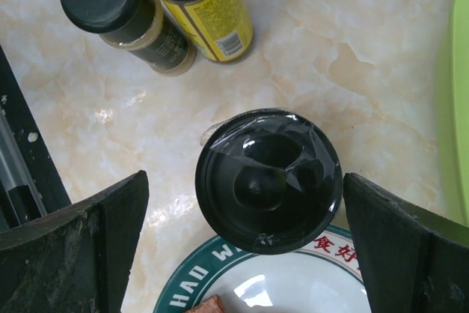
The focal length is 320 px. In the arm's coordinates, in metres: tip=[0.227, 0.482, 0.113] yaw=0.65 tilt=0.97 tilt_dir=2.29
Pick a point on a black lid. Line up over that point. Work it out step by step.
Black lid: pixel (268, 168)
Going straight down, the gripper lands at: (245, 180)
Error right in the image ~ 0.011 m
Error up in the image ~ 0.005 m
Image right, in the arm's axes = (cos(yaw), sin(yaw)) = (cos(0.65), sin(0.65)) = (0.796, 0.605)
Image up, in the arm's axes = (-sin(yaw), cos(yaw)) = (-0.605, 0.796)
Move = error right * image right + error up * image up = 0.011 * (0.796, 0.605) + 0.005 * (-0.605, 0.796) = (0.006, 0.011) m
Target = tip + move = (0.227, 0.482) + (0.006, 0.011) = (0.233, 0.493) m
Distance to move = sqrt(0.006**2 + 0.011**2) = 0.013 m
Lined up already (within 0.02 m)? 0.013 < 0.02, so yes
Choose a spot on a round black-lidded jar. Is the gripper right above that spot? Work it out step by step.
Round black-lidded jar: pixel (111, 6)
Going straight down, the gripper lands at: (245, 180)
Error right in the image ~ -0.062 m
Error up in the image ~ 0.080 m
Image right, in the arm's axes = (cos(yaw), sin(yaw)) = (cos(0.65), sin(0.65)) = (0.796, 0.605)
Image up, in the arm's axes = (-sin(yaw), cos(yaw)) = (-0.605, 0.796)
Move = error right * image right + error up * image up = -0.062 * (0.796, 0.605) + 0.080 * (-0.605, 0.796) = (-0.098, 0.026) m
Target = tip + move = (0.227, 0.482) + (-0.098, 0.026) = (0.129, 0.508) m
Distance to move = sqrt((-0.098)**2 + 0.026**2) = 0.101 m
Lined up (within 0.02 m)? 0.101 >= 0.02, so no
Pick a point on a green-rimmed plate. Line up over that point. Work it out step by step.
Green-rimmed plate: pixel (305, 281)
Going straight down, the gripper lands at: (245, 180)
Error right in the image ~ 0.034 m
Error up in the image ~ -0.077 m
Image right, in the arm's axes = (cos(yaw), sin(yaw)) = (cos(0.65), sin(0.65)) = (0.796, 0.605)
Image up, in the arm's axes = (-sin(yaw), cos(yaw)) = (-0.605, 0.796)
Move = error right * image right + error up * image up = 0.034 * (0.796, 0.605) + (-0.077) * (-0.605, 0.796) = (0.074, -0.041) m
Target = tip + move = (0.227, 0.482) + (0.074, -0.041) = (0.301, 0.441) m
Distance to move = sqrt(0.074**2 + (-0.041)**2) = 0.085 m
Lined up already (within 0.02 m)? 0.085 >= 0.02, so no
